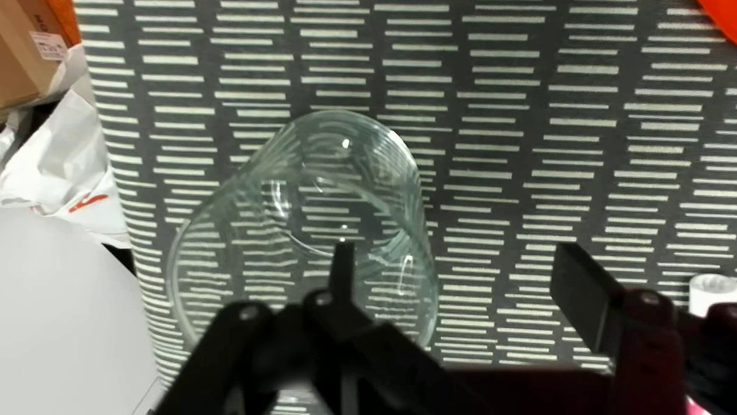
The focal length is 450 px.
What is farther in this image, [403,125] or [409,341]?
[403,125]

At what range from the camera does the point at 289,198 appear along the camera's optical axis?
215mm

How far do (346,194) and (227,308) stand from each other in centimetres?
10.6

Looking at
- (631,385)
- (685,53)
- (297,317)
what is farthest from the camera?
(685,53)

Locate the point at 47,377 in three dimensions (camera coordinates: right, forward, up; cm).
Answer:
(-47.1, 66.0, -24.9)

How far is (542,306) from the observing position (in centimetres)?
22.9

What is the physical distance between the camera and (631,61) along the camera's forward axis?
0.18 m

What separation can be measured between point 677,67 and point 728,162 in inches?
1.96

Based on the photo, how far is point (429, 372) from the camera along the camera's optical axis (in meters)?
0.09

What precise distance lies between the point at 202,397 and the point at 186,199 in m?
0.15

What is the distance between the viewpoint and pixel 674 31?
6.87 inches

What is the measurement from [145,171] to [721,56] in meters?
0.25

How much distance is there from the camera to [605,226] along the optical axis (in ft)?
0.69

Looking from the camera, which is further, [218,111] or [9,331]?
[9,331]

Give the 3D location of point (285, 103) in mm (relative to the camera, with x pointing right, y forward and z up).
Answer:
(-36, 197, 45)

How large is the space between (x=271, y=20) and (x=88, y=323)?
746 millimetres

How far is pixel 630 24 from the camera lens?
175 mm

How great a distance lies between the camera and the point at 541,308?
22.9cm

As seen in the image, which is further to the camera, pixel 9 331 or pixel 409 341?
pixel 9 331

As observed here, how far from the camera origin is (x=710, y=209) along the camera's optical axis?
7.92 inches

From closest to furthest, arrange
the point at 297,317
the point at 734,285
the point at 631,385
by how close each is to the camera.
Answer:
1. the point at 631,385
2. the point at 297,317
3. the point at 734,285

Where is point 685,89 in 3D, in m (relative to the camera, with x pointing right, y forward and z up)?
(0.128, 0.183, 0.048)

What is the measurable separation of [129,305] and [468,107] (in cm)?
81.5
